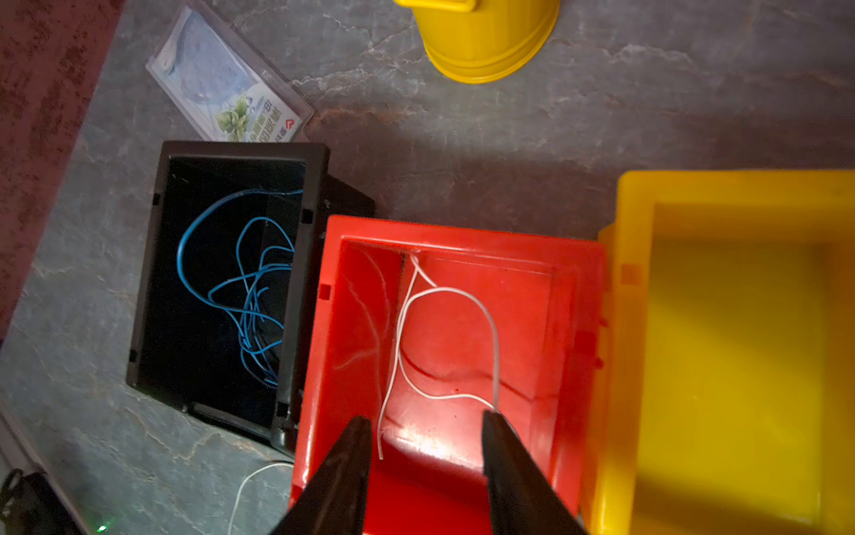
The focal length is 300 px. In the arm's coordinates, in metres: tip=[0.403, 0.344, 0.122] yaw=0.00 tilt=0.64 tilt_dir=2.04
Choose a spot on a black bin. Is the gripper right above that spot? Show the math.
Black bin: pixel (185, 366)
Spot straight below the gripper: (476, 363)
Offset right in the picture ~ -0.191 m
Offset up in the picture ~ -0.006 m
Picture right, in the arm's axes = (cos(yaw), sin(yaw)) = (cos(0.00), sin(0.00)) = (1.000, 0.000)
Picture up, in the arm's axes = (-sin(yaw), cos(yaw)) = (0.000, 1.000)
Move = offset right * picture right + offset up * picture up = -0.191 * (1.000, 0.000) + (-0.006) * (0.000, 1.000) = (-0.191, -0.006) m
Goal = tip + move = (0.403, 0.344) + (-0.191, -0.006) = (0.212, 0.338) m
Length of the move = sqrt((-0.191)**2 + (-0.006)**2) = 0.191 m
Lined up (within 0.02 m)? 0.191 >= 0.02, so no
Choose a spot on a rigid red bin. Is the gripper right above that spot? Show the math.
Rigid red bin: pixel (420, 496)
Spot straight below the gripper: (476, 363)
Offset right in the picture ~ -0.036 m
Offset up in the picture ~ -0.080 m
Picture right, in the arm's axes = (cos(yaw), sin(yaw)) = (cos(0.00), sin(0.00)) = (1.000, 0.000)
Picture up, in the arm's axes = (-sin(yaw), cos(yaw)) = (0.000, 1.000)
Move = offset right * picture right + offset up * picture up = -0.036 * (1.000, 0.000) + (-0.080) * (0.000, 1.000) = (-0.036, -0.080) m
Goal = tip + move = (0.403, 0.344) + (-0.036, -0.080) = (0.367, 0.264) m
Length of the move = sqrt((-0.036)**2 + (-0.080)**2) = 0.088 m
Lined up (within 0.02 m)? 0.088 >= 0.02, so no
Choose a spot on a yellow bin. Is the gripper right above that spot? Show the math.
Yellow bin: pixel (482, 38)
Spot straight below the gripper: (476, 363)
Offset right in the picture ~ 0.013 m
Offset up in the picture ~ 0.173 m
Picture right, in the arm's axes = (cos(yaw), sin(yaw)) = (cos(0.00), sin(0.00)) = (1.000, 0.000)
Picture up, in the arm's axes = (-sin(yaw), cos(yaw)) = (0.000, 1.000)
Move = offset right * picture right + offset up * picture up = 0.013 * (1.000, 0.000) + 0.173 * (0.000, 1.000) = (0.013, 0.173) m
Goal = tip + move = (0.403, 0.344) + (0.013, 0.173) = (0.416, 0.517) m
Length of the move = sqrt(0.013**2 + 0.173**2) = 0.173 m
Lined up (within 0.02 m)? 0.173 >= 0.02, so no
